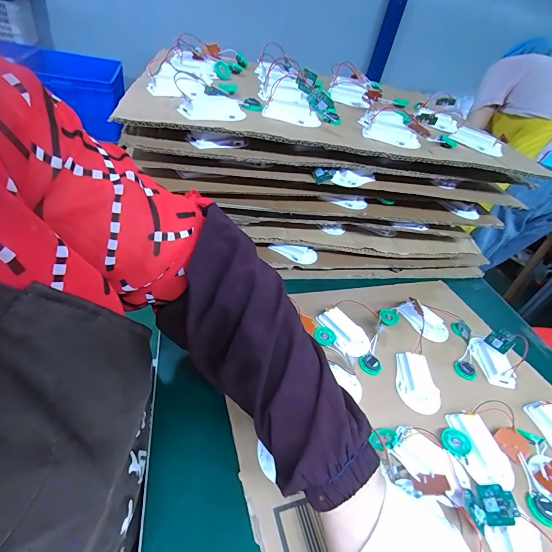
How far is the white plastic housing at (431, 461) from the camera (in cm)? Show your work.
Edges: (395, 432), (462, 495)
Real span ≈ 9.2 cm
Span in pixels = sqrt((462 - 395)^2 + (495 - 432)^2) = 92 px
Focal length ≈ 320 px
Distance = focal length * real span / span in pixels = 320 * 9.2 / 92 = 32.0 cm
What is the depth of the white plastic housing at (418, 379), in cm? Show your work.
Edges: (401, 352), (428, 415)
Real span ≈ 8.6 cm
Span in pixels = sqrt((428 - 401)^2 + (415 - 352)^2) = 69 px
Distance = focal length * real span / span in pixels = 320 * 8.6 / 69 = 39.9 cm
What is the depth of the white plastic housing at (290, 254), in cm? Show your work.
Edges: (268, 248), (317, 255)
Real span ≈ 8.1 cm
Span in pixels = sqrt((317 - 268)^2 + (255 - 248)^2) = 49 px
Distance = focal length * real span / span in pixels = 320 * 8.1 / 49 = 52.9 cm
